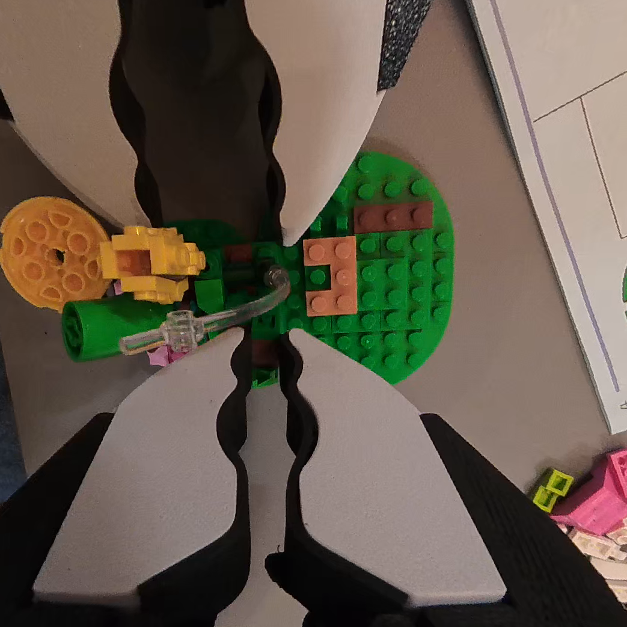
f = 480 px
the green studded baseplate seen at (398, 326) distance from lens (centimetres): 16.3
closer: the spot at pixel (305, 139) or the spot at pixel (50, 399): spot at pixel (305, 139)
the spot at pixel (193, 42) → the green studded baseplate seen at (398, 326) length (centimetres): 10.6
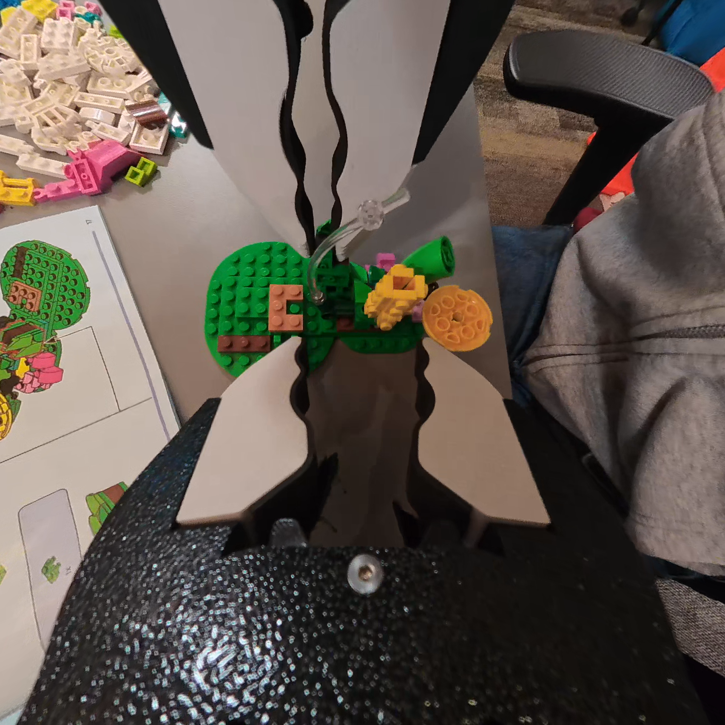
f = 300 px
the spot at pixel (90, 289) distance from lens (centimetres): 14.9
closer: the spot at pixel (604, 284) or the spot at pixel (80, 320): spot at pixel (80, 320)
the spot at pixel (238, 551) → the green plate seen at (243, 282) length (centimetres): 12.5
